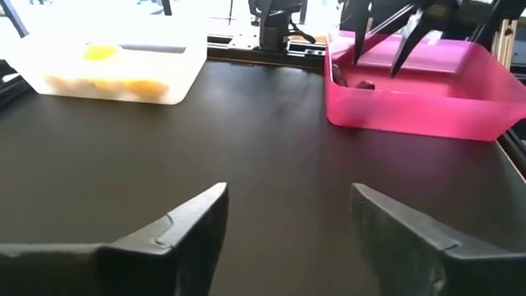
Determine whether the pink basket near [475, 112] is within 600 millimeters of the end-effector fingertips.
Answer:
yes
